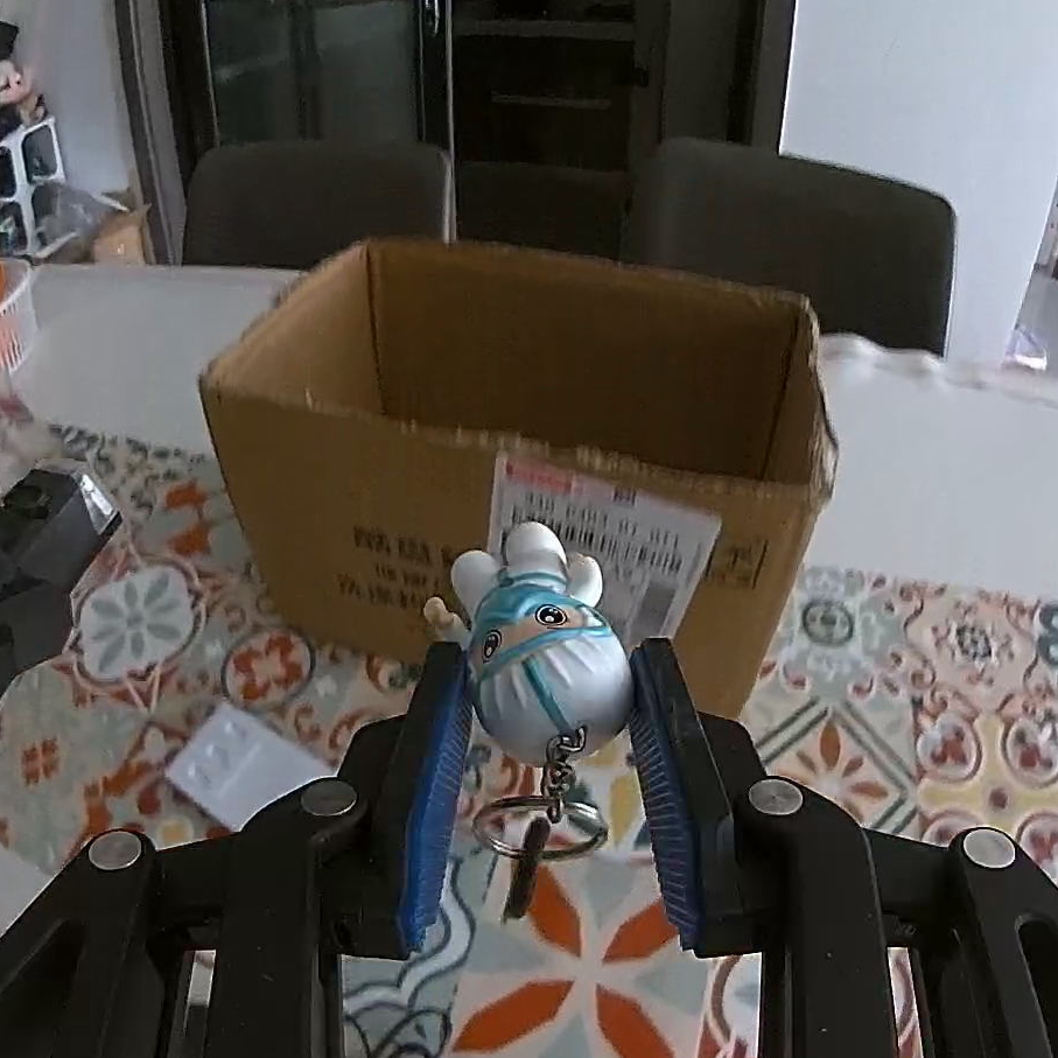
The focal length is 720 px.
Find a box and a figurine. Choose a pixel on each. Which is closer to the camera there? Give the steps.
Box: pixel (463, 351), depth ≈ 38.9 cm
Figurine: pixel (547, 661), depth ≈ 10.1 cm
Compare the depths: 10.1 < 38.9
Closer: figurine
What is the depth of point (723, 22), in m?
1.299
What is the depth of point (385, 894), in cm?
6.4
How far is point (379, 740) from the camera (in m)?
0.091
